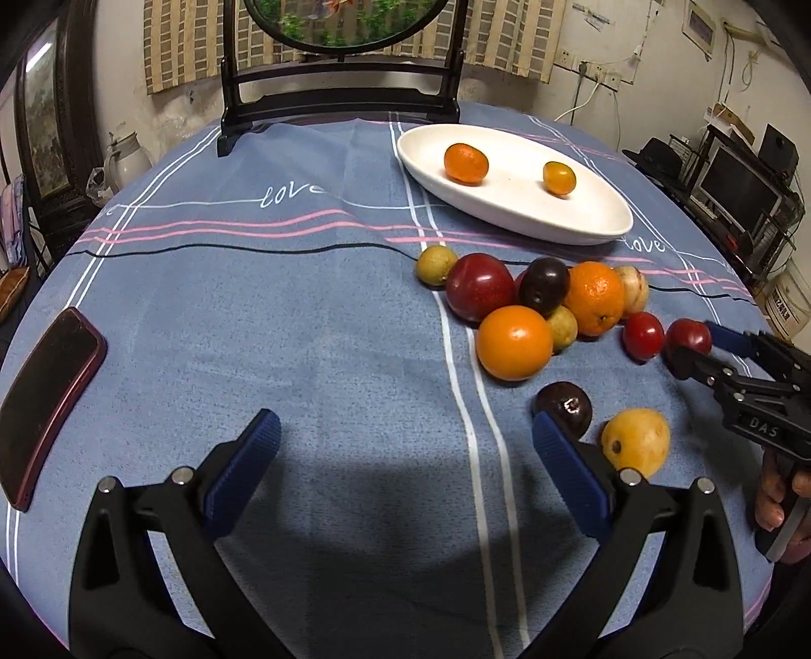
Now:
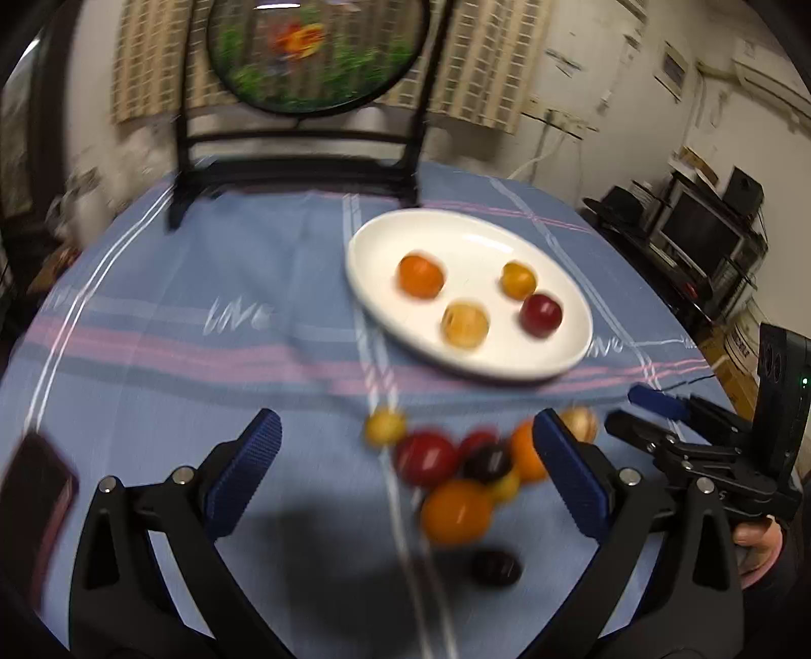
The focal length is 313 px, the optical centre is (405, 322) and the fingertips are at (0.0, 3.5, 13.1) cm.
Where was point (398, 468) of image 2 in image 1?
[452, 297]
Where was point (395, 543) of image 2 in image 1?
[447, 373]
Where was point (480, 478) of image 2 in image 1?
[536, 306]
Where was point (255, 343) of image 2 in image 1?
[308, 212]
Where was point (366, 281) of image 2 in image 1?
[415, 162]
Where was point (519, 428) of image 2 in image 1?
[572, 266]
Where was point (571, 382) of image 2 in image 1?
[619, 260]
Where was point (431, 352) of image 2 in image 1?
[480, 209]
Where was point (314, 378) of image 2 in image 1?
[366, 229]
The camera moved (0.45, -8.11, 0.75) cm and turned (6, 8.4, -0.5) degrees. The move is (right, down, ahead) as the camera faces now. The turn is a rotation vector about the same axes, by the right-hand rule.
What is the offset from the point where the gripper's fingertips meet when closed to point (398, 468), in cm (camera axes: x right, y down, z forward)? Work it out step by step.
Match in image 1: (452, 297)
Lens distortion: too large to triangulate
Estimated depth ~ 15.8 cm
Right of the camera ~ -0.4 cm
Down from the camera ~ 8.0 cm
From the fingertips = (right, down, depth) - fingertips = (-0.4, 8.0, 15.8) - (0.0, 3.5, 13.1) = (-0.4, 4.5, 2.7) cm
Between the fingers? no
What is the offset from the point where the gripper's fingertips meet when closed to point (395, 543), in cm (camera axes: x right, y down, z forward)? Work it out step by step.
Match in image 1: (447, 373)
Lens distortion: too large to triangulate
Estimated depth ~ 14.2 cm
Right of the camera ~ -0.6 cm
Down from the camera ~ 12.3 cm
From the fingertips = (right, down, depth) - fingertips = (-0.6, 12.3, 14.2) - (0.0, 3.5, 13.1) = (-0.6, 8.8, 1.1) cm
Between the fingers? no
